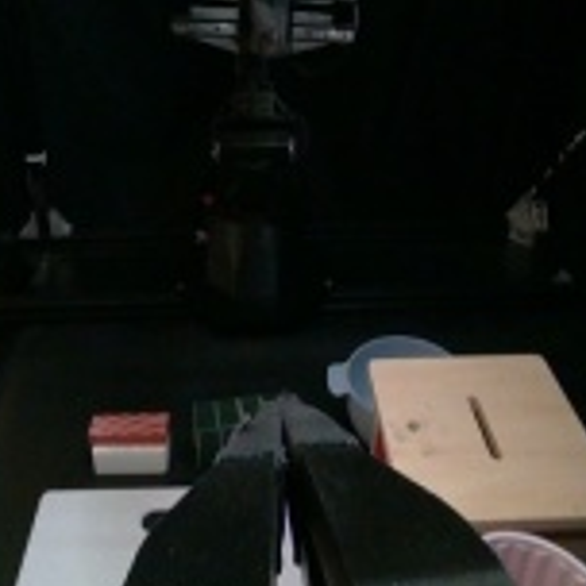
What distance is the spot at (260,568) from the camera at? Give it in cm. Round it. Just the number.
8
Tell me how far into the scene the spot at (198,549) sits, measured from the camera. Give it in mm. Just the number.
79
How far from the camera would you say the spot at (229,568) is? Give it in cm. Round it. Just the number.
8
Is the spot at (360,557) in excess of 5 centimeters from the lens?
yes
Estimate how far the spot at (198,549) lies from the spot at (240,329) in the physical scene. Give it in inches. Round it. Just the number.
23
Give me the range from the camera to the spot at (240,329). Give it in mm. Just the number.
673
